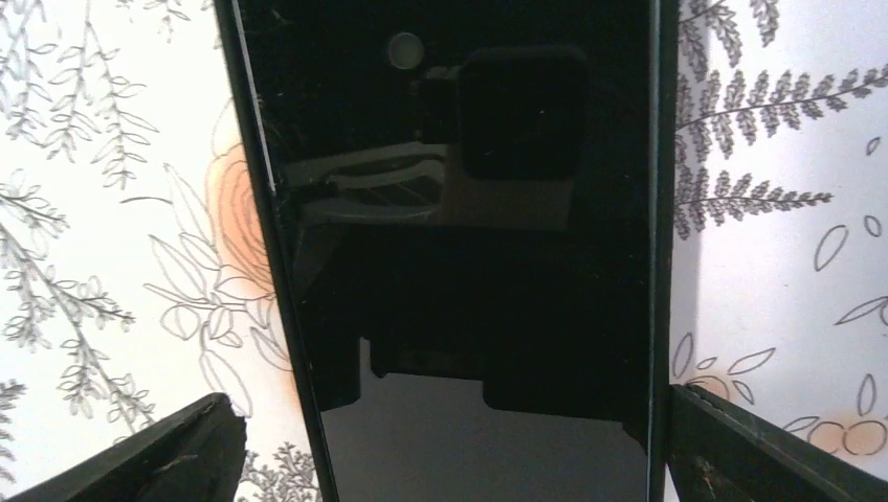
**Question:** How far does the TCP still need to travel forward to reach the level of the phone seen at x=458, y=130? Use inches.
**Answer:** 0.4 in.

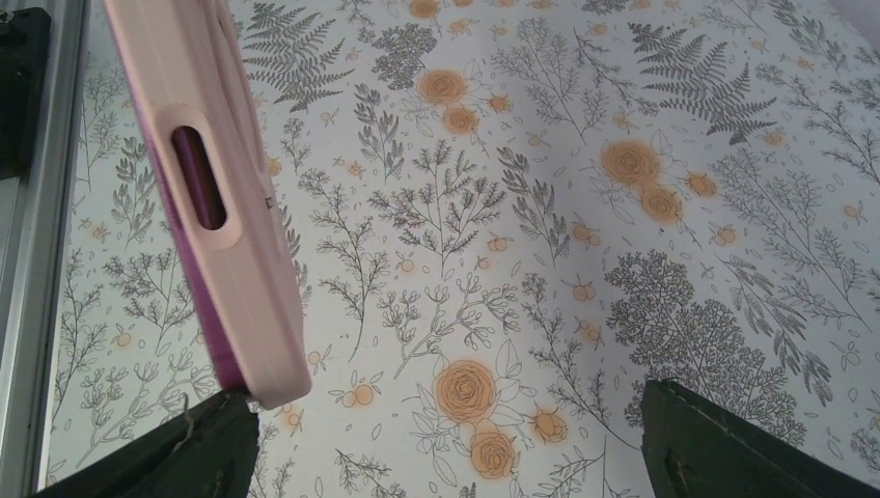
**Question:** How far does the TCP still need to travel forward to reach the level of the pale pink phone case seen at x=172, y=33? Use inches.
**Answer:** 0.4 in.

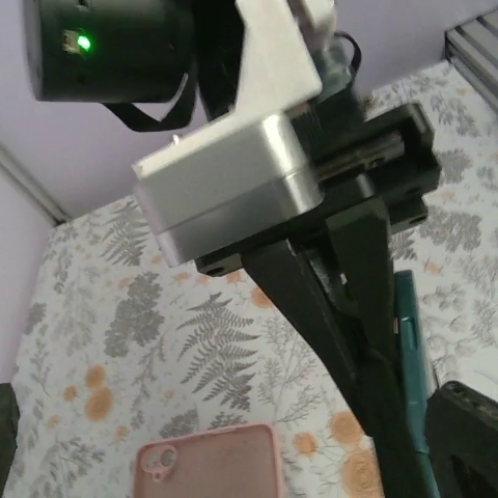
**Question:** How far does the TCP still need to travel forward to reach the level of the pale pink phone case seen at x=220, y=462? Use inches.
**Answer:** 8.8 in.

